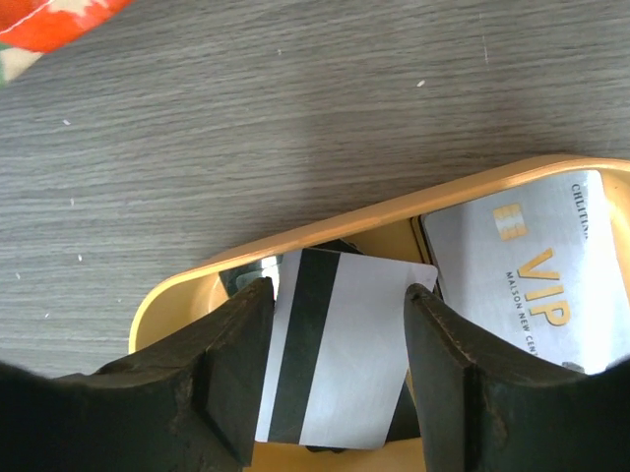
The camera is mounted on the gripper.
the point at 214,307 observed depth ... 19 cm
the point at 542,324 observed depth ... 14 cm
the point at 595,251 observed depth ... 13 cm
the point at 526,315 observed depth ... 14 cm
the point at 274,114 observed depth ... 17 cm
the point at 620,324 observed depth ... 13 cm
